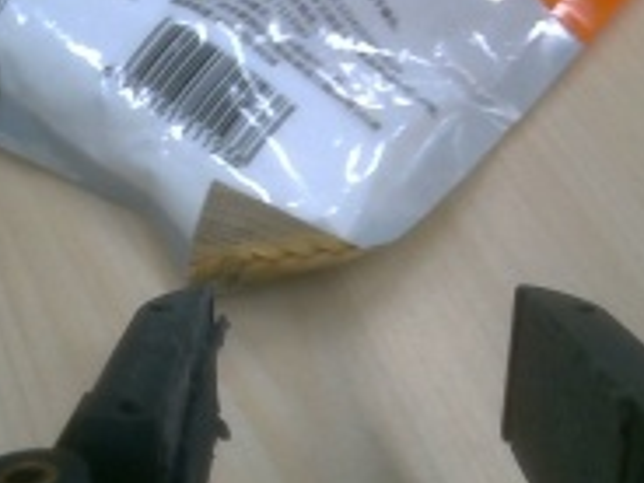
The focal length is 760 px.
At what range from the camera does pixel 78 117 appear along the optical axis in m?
0.155

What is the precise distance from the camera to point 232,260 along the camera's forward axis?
0.498 feet

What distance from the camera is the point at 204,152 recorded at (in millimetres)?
150

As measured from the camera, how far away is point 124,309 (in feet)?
0.512

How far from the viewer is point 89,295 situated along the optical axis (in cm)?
15.7

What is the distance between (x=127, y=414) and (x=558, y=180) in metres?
0.129

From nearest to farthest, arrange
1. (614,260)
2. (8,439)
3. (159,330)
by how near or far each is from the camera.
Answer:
(159,330), (8,439), (614,260)

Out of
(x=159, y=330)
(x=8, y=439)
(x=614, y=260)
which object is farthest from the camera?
(x=614, y=260)

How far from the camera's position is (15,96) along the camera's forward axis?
160mm

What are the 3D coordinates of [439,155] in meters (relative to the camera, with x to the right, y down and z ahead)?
(0.025, -0.018, 0.163)

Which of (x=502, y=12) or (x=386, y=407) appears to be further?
(x=502, y=12)

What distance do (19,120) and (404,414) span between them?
103 millimetres

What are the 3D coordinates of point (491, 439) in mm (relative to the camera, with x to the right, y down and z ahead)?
(33, 38, 145)

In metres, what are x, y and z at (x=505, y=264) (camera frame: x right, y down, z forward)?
(0.039, 0.005, 0.164)

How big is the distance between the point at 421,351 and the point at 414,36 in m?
0.067

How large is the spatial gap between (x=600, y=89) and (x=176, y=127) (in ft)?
0.337

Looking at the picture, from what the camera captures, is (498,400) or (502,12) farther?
(502,12)

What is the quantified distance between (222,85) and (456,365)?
7.2 cm

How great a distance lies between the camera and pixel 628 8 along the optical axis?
0.655 ft

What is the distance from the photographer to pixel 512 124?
0.591 feet

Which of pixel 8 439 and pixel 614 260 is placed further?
pixel 614 260

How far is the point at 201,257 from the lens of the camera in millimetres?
151
